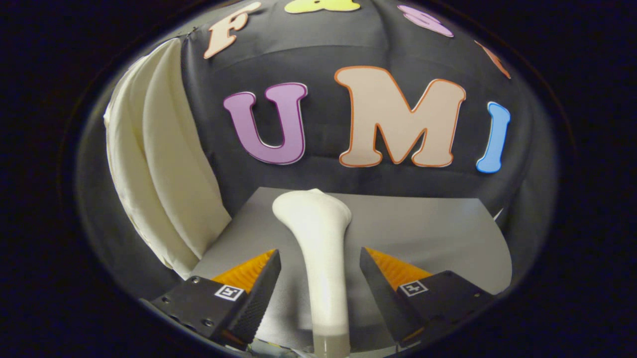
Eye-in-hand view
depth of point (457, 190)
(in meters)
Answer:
0.394 m
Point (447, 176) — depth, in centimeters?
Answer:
37.3 cm
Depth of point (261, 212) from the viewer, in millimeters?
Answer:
299 mm
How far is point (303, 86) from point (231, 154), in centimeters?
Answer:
32.4 cm
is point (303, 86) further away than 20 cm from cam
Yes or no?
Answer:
yes
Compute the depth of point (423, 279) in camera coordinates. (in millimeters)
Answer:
68 mm
